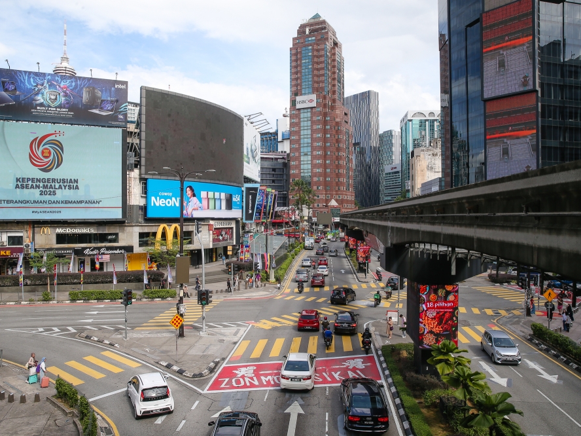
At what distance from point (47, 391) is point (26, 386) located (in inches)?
58.8

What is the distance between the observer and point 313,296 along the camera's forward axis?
44.9 m

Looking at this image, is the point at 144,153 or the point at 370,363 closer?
the point at 370,363

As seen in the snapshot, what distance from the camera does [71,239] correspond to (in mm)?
55725

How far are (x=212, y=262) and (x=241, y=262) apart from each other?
16.5 m

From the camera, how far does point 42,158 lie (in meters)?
52.5

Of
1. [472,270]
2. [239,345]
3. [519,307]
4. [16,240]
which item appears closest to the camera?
[472,270]

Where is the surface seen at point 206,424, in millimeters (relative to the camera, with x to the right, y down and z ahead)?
(-3098, 7595, 15899)

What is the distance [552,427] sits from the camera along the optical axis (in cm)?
1584

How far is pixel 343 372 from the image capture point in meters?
21.6

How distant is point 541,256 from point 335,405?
35.2 feet

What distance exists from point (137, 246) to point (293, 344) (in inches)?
1503

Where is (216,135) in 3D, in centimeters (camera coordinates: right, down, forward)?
(-1262, -1392, 7331)

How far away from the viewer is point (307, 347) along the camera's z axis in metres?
26.3

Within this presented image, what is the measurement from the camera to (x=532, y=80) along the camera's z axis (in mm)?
77546

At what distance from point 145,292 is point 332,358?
25.1 metres

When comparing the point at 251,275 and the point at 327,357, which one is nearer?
the point at 327,357

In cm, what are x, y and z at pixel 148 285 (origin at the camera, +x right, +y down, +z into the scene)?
(-1552, 731, 4698)

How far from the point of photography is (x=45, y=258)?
46.0 meters

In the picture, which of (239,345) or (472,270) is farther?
(239,345)

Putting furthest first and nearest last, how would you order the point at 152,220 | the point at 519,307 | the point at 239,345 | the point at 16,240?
the point at 152,220, the point at 16,240, the point at 519,307, the point at 239,345

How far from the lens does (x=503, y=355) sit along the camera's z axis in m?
23.1

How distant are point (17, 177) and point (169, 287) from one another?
23.0 metres
